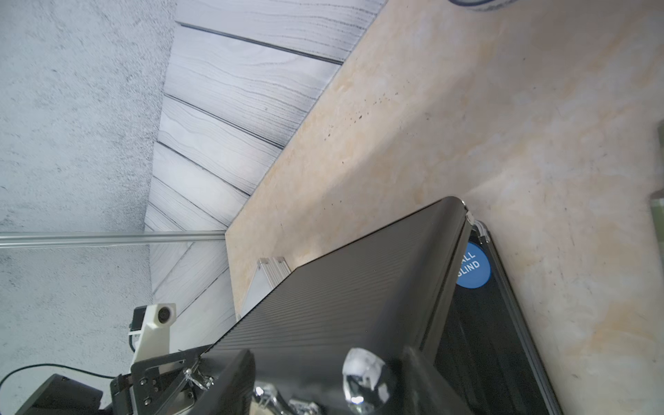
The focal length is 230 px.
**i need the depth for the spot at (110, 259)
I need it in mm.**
It's 707mm away.

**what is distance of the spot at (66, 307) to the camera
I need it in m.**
It's about 0.617m away.

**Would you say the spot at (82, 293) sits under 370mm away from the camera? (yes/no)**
no

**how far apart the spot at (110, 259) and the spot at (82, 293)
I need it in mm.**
102mm

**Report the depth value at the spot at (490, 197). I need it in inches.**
9.8in.

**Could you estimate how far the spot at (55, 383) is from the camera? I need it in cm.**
It's roughly 26.0cm from the lens.

